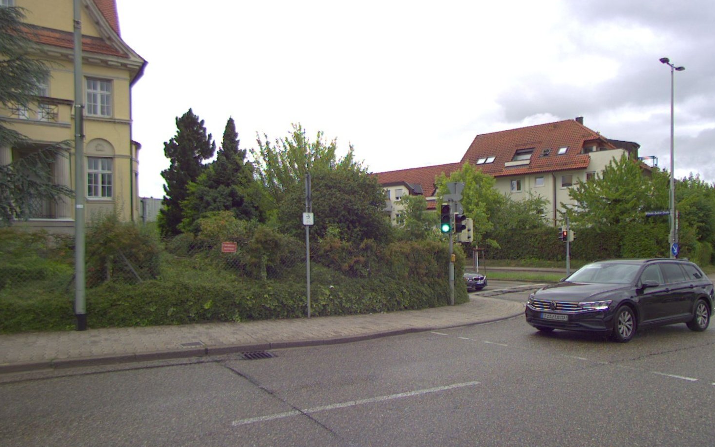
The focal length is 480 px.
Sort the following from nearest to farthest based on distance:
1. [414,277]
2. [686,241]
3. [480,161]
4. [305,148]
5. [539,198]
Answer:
[414,277], [305,148], [686,241], [539,198], [480,161]

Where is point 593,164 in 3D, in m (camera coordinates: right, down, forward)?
(21.69, -5.17, 44.78)

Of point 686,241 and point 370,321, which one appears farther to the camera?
point 686,241

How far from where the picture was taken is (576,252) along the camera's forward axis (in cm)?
3867

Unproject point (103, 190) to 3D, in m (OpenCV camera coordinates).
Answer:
(-11.01, -1.35, 20.88)

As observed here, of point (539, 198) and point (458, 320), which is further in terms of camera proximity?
point (539, 198)

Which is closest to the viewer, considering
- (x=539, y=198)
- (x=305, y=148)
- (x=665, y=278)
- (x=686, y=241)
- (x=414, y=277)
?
(x=665, y=278)

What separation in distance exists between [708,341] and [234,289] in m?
8.63

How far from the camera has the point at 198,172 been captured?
21233 mm

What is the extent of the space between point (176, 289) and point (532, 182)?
4461 cm

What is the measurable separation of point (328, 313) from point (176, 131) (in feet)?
48.5

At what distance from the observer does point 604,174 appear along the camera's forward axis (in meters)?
38.0

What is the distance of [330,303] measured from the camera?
1102cm

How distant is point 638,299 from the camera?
8955mm

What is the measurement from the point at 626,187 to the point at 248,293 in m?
34.2

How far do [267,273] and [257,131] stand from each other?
24.2 ft

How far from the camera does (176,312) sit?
9018 millimetres

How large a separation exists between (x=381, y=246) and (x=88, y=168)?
14.8 metres

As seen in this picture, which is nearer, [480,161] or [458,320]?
[458,320]

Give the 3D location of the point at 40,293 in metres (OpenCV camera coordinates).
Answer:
(-5.42, 1.15, 8.17)

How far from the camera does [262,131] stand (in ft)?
56.8

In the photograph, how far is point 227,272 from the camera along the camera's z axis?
11.0 meters

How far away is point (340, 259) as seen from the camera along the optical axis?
37.4ft
